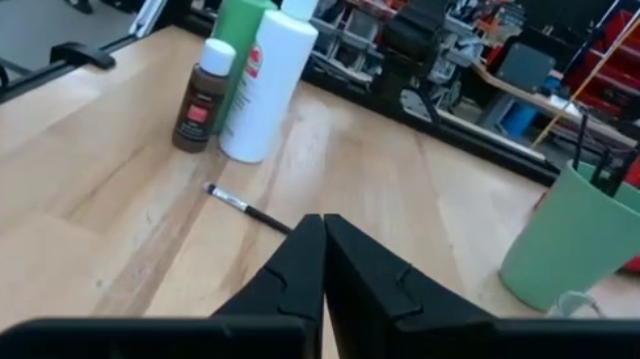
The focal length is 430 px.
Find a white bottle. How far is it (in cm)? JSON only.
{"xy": [286, 33], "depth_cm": 35.2}
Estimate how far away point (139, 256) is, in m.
0.27
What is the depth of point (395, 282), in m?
0.07
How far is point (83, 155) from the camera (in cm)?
32.6
